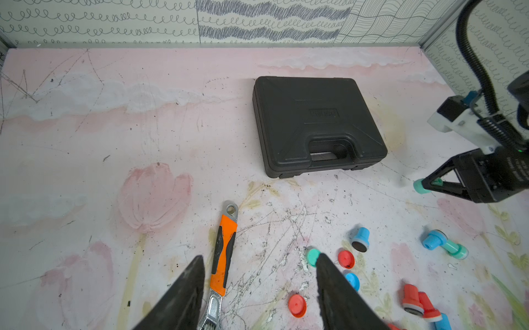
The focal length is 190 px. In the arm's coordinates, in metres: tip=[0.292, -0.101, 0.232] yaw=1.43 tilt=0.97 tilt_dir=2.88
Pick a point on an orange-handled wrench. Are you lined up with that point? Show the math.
Orange-handled wrench: at (223, 257)
Going straight down, the gripper lands at: (236, 266)
Error right in the image ≈ -0.022 m
Error up in the image ≈ 0.011 m
Image right, in the arm's axes = (cos(yaw), sin(yaw)) = (cos(1.43), sin(1.43)) = (0.140, 0.990)
Image up, in the arm's axes = (-sin(yaw), cos(yaw)) = (-0.990, 0.140)
Move = error right * image right + error up * image up = -0.022 * (0.140, 0.990) + 0.011 * (-0.990, 0.140) = (-0.014, -0.020) m
Goal = tip + move = (0.292, -0.101) + (-0.014, -0.020) = (0.278, -0.121) m
Length of the move = sqrt((-0.014)^2 + (-0.020)^2) = 0.024 m
Lined up (within 0.02 m)? 0.024 >= 0.02, so no
